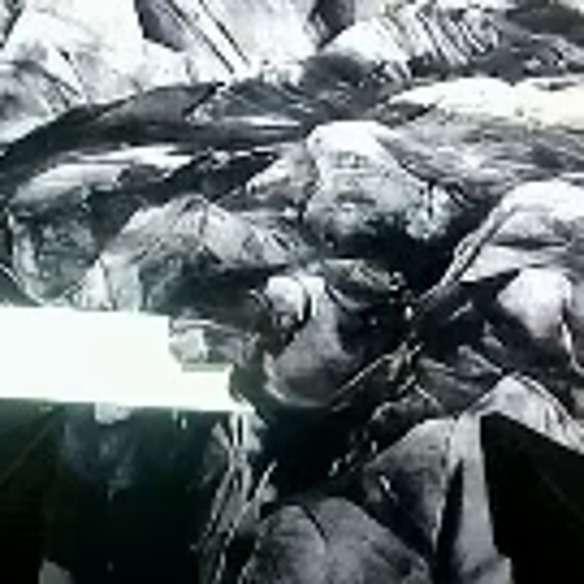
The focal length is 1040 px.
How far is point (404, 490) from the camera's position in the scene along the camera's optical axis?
1.114 feet

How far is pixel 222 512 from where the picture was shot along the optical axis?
1.120 ft

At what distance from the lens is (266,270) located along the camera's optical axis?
0.333 m

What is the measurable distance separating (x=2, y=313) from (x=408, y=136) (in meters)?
0.143

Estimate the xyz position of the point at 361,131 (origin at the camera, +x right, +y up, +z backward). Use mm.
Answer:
(22, 51, -329)

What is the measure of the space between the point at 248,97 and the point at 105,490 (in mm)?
136

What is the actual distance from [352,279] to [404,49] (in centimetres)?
7.4

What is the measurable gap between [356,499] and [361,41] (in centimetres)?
14.7

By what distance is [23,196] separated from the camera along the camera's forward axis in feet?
1.091

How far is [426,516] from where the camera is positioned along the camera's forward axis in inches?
13.39

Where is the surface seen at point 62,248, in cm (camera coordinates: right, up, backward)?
(-7.4, 1.4, -33.4)

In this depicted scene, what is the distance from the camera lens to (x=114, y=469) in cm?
34.0

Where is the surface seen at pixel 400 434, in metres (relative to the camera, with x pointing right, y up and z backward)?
(0.035, -0.046, -0.338)

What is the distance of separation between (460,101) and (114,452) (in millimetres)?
159

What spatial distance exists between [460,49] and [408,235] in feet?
0.199

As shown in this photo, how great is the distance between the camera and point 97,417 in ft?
1.112

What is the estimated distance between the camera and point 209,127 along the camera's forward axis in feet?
1.081

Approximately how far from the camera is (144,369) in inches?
13.27
